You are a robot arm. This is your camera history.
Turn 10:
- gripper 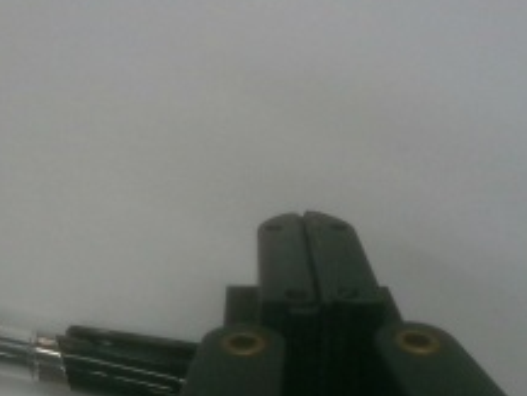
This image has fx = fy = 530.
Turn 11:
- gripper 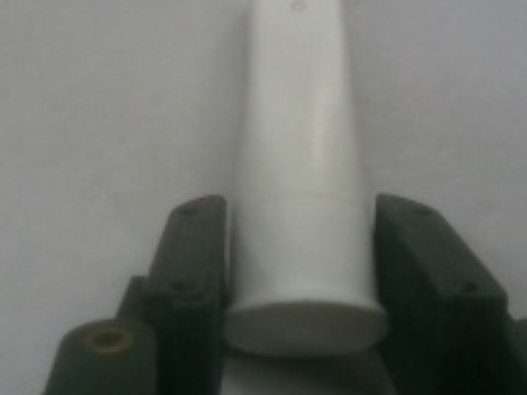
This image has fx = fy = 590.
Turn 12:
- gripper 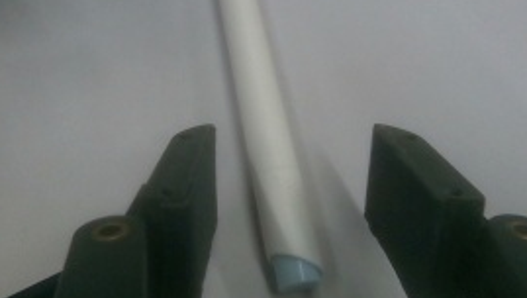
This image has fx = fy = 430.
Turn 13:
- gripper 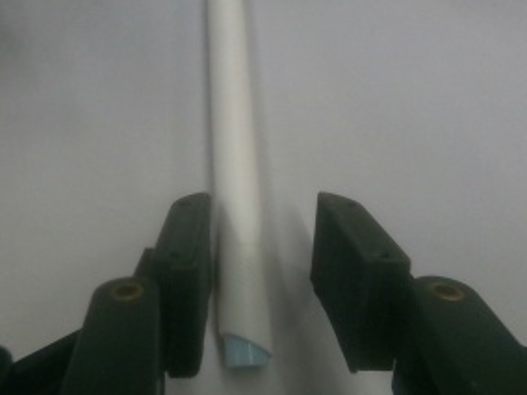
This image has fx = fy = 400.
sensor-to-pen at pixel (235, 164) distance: 12 cm.
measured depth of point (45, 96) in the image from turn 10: 16 cm.
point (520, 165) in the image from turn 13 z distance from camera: 14 cm.
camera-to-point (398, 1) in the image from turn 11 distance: 15 cm.
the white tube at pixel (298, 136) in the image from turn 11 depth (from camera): 8 cm.
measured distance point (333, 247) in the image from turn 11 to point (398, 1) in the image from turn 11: 9 cm.
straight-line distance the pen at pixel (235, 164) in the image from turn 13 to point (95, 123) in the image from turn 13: 5 cm.
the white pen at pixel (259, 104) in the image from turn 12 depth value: 12 cm.
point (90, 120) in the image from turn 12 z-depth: 12 cm.
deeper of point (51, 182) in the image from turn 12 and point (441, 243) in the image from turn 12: Point (51, 182) in the image from turn 12.
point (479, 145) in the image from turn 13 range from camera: 14 cm.
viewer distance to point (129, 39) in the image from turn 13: 14 cm.
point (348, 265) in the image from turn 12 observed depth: 11 cm.
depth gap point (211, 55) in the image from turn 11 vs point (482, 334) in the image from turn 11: 7 cm.
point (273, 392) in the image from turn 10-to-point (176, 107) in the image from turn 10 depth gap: 10 cm.
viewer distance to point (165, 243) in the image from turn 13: 8 cm.
